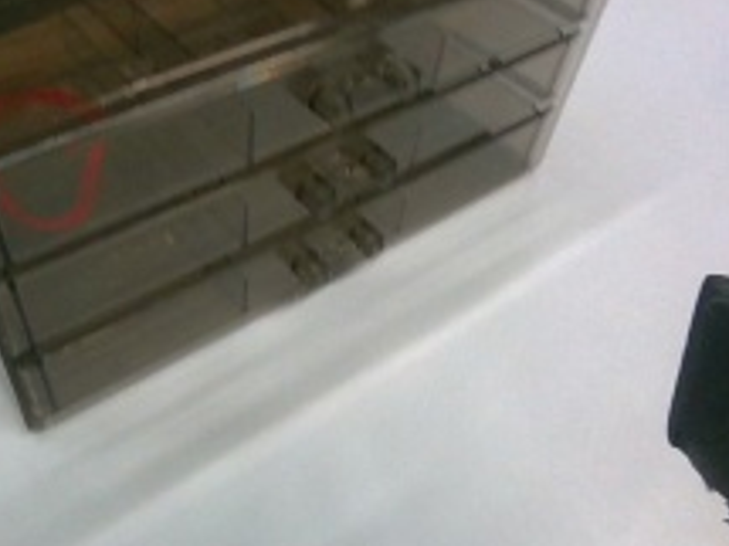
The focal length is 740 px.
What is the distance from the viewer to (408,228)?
0.962ft

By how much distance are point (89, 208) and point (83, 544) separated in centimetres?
9.7

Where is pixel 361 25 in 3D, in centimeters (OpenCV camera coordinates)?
(-0.2, -6.8, 20.4)

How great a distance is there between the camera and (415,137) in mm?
255

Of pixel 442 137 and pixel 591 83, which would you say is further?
pixel 591 83

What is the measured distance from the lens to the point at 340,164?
0.775 ft

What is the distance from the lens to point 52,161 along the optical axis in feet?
0.520

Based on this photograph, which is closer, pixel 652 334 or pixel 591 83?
pixel 652 334

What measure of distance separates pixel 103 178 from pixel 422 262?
5.72 inches

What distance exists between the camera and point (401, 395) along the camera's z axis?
25.0 centimetres

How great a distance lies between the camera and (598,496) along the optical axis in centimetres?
23.8

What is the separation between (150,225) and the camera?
0.640ft

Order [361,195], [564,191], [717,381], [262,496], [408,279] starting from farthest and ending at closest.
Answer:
[564,191]
[408,279]
[361,195]
[262,496]
[717,381]

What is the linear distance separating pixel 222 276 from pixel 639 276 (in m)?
0.165

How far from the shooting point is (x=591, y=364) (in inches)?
10.68

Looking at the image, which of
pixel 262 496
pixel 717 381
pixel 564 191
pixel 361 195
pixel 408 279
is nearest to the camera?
pixel 717 381

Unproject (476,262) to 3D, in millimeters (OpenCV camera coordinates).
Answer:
(41, -4, 294)

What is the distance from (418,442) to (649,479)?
71 millimetres

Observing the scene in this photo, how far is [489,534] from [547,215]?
14.2 cm

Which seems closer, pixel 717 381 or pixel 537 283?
pixel 717 381

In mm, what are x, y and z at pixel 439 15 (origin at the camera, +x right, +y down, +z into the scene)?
(21, -76, 222)

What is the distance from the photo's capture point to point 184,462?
0.725 feet

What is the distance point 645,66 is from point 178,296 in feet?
0.946
